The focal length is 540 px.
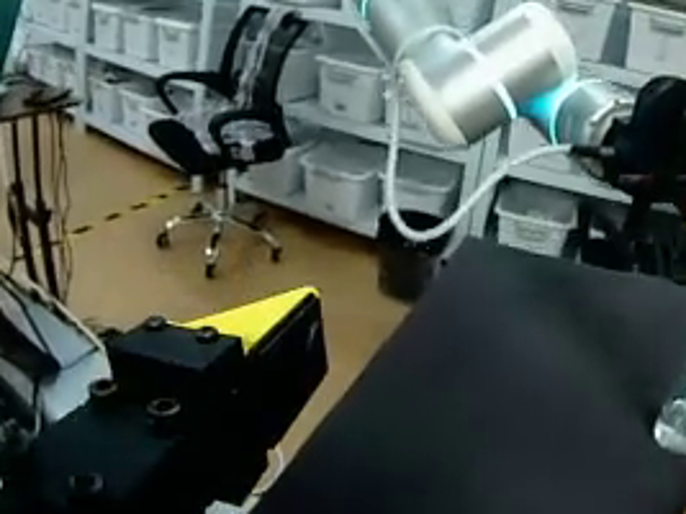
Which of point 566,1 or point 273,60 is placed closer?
point 566,1

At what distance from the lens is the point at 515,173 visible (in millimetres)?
1891

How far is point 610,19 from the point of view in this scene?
1507 mm

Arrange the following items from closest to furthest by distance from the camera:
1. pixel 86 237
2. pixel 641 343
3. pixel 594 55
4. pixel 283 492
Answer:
1. pixel 283 492
2. pixel 641 343
3. pixel 594 55
4. pixel 86 237

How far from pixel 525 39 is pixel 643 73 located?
1.380 m

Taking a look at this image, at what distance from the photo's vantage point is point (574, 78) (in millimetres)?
524

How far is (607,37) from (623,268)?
84.8 cm

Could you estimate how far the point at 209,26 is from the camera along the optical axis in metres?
2.337

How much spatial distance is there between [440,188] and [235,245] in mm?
890

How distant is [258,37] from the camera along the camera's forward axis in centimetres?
198.6

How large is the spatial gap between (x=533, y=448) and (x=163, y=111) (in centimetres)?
269.1

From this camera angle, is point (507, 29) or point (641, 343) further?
point (641, 343)

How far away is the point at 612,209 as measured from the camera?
160.3cm

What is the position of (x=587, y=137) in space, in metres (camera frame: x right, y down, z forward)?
(0.234, -0.112, 0.474)

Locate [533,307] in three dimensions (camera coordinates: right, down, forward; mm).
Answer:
(227, 67, 638)

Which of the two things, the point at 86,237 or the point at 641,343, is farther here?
the point at 86,237

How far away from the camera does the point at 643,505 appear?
36.3 centimetres

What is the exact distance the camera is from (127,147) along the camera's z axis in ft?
10.147

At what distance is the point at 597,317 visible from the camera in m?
0.615

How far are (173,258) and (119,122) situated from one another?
4.351 ft

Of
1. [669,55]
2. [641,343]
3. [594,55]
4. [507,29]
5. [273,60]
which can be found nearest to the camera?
[507,29]

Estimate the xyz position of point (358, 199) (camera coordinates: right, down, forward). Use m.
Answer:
(0.064, -0.235, 2.215)

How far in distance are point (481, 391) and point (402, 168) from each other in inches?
70.36
